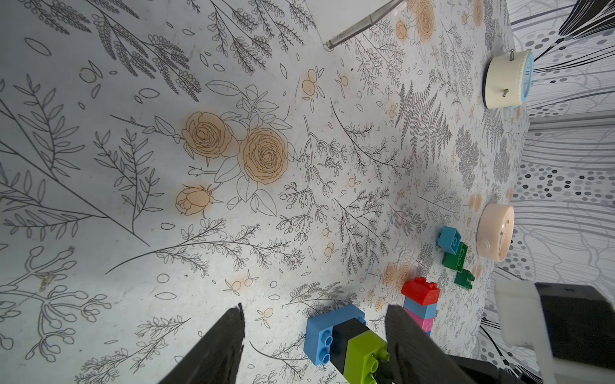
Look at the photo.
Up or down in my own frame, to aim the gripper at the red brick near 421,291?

The gripper should go down.

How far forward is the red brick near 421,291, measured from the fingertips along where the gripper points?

I'd say 15 cm.

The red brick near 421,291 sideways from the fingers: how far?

Just about 15 cm to the right.

